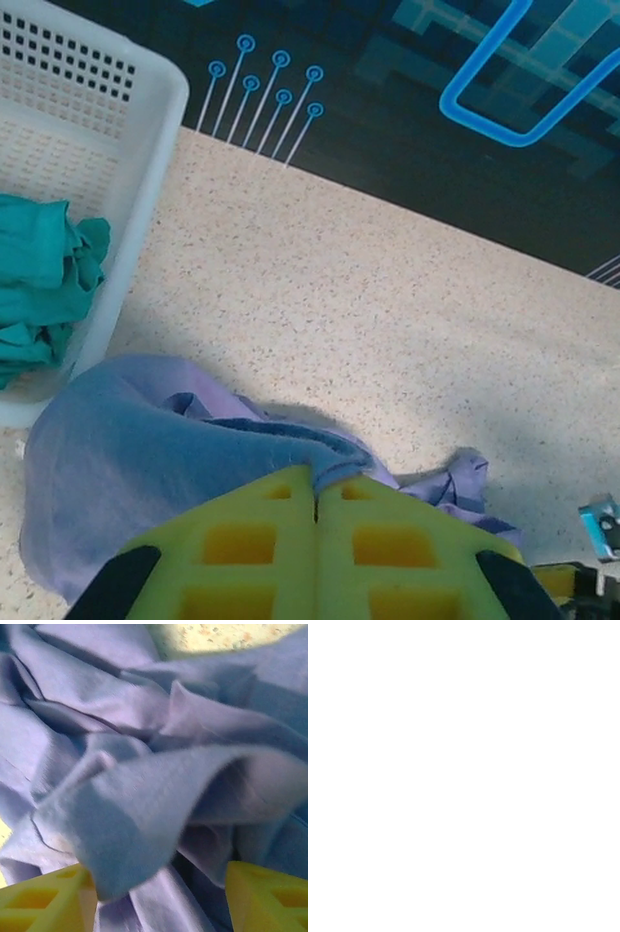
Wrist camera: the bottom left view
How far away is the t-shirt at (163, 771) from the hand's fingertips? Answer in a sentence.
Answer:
The straight-line distance between the gripper tips and the t-shirt at (163, 771) is 3.8 centimetres.
